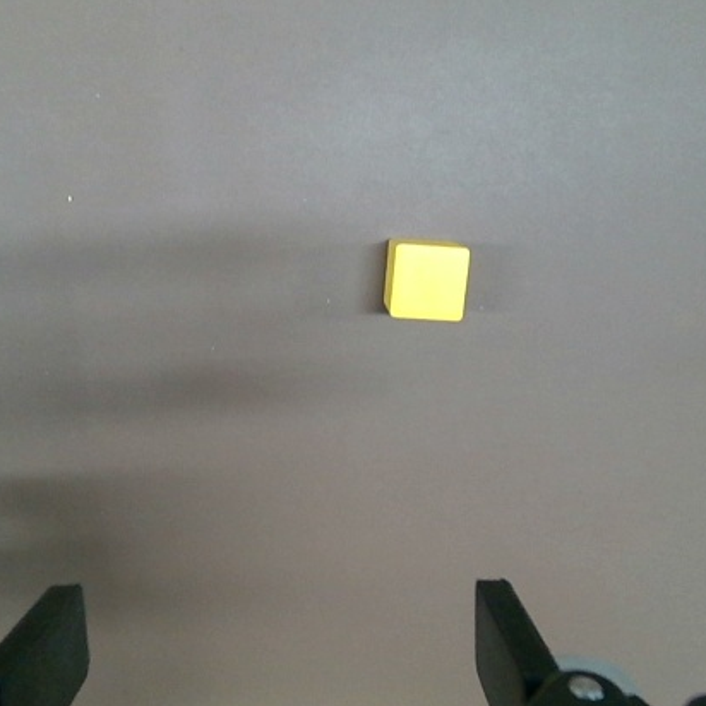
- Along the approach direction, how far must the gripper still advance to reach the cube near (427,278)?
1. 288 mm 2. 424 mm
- 1
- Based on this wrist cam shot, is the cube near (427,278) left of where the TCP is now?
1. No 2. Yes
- 1
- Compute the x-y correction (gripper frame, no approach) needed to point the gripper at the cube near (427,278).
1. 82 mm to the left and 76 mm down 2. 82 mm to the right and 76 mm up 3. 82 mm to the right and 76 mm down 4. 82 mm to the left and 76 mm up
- 2
